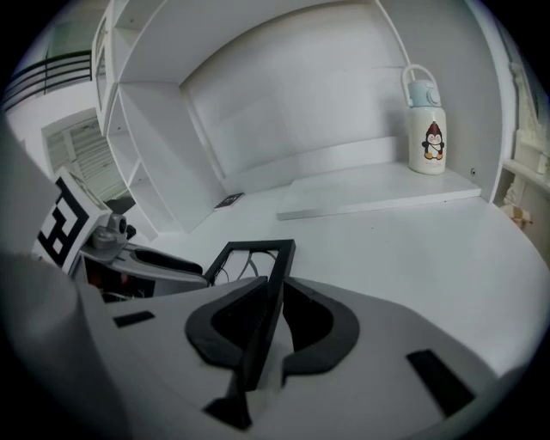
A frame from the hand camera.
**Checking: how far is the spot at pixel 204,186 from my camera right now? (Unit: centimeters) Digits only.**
40.7

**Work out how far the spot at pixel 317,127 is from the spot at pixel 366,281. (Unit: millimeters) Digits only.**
372

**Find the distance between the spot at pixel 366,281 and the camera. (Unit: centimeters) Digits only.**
9.9

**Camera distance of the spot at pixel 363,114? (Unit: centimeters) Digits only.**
24.7

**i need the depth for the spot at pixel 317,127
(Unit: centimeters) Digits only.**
30.8

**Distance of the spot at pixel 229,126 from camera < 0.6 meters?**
yes

